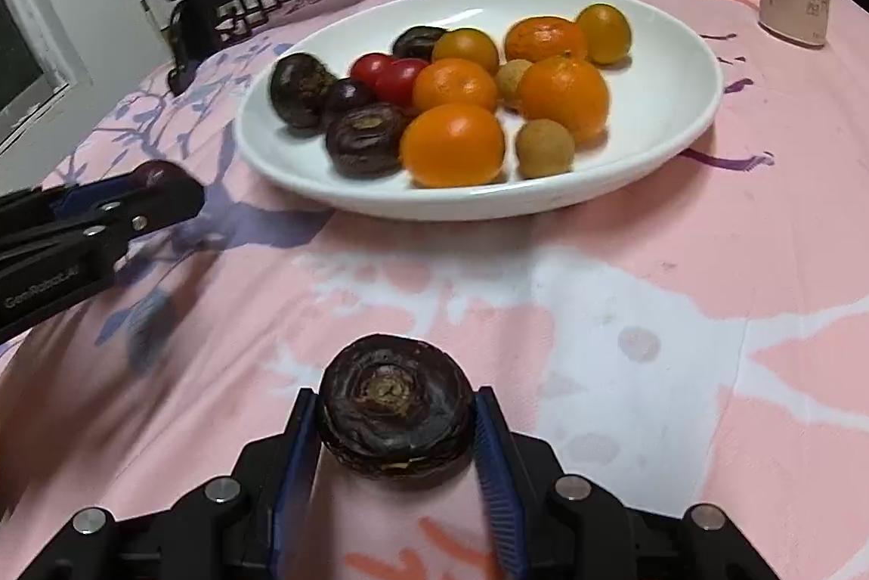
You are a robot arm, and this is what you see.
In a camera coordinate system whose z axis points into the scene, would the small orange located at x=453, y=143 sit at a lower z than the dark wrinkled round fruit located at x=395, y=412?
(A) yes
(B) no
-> (B)
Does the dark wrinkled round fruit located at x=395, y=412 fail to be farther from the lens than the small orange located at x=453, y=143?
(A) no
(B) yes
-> (B)
